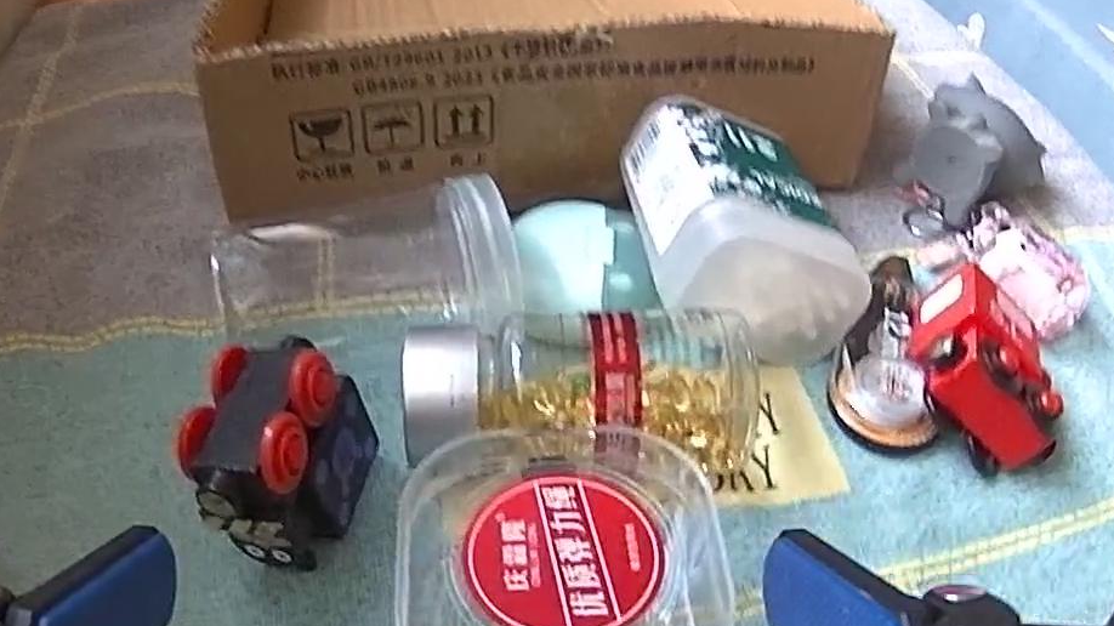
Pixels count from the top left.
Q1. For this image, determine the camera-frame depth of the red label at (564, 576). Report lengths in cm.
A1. About 18.8 centimeters from the camera.

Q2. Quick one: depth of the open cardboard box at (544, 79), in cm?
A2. It's roughly 29.7 centimeters from the lens.

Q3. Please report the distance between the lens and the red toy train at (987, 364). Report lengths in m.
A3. I'd estimate 0.230 meters.

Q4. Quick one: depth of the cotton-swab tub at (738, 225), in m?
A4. It's 0.251 meters away.

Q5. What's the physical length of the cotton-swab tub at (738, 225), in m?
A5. I'd say 0.102 meters.

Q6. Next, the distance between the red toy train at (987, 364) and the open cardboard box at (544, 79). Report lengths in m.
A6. I'd say 0.169 meters.

